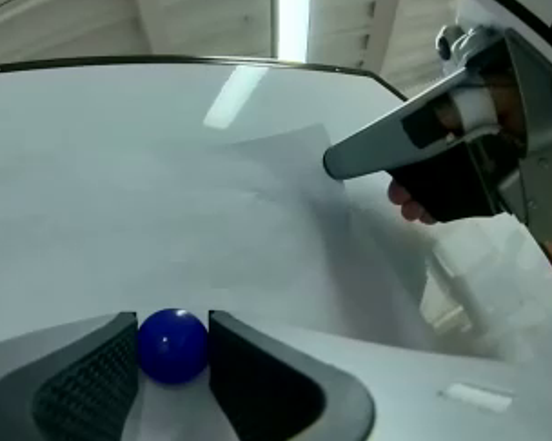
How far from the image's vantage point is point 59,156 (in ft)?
0.41

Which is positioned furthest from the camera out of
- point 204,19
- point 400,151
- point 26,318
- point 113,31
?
point 204,19

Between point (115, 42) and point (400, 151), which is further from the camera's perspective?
point (115, 42)

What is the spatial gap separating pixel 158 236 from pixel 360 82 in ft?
1.22

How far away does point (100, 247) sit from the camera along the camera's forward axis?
115 millimetres

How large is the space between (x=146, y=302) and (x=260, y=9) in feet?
5.67

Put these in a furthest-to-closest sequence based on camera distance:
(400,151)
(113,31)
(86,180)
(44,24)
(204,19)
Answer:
(204,19) > (113,31) > (44,24) > (400,151) > (86,180)

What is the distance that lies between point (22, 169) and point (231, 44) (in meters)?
1.65

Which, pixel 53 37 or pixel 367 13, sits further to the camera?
pixel 367 13

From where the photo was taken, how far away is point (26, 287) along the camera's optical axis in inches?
3.46

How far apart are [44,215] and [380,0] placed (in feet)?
8.03

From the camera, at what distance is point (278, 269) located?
0.508 ft

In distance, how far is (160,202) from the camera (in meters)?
0.14

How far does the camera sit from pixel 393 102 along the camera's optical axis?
0.38 metres

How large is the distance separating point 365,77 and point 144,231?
41.8 centimetres

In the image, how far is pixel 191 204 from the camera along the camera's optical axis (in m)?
0.15

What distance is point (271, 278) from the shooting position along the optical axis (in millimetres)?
156

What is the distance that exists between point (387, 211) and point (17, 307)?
0.808 feet

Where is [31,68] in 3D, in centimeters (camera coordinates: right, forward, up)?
(-20.3, 14.8, 13.2)

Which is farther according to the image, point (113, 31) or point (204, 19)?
point (204, 19)

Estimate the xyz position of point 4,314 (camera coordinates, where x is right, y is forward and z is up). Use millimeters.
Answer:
(-109, 77, -47)

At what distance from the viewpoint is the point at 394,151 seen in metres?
0.16

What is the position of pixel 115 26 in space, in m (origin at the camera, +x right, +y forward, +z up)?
(-0.722, 0.968, 0.962)
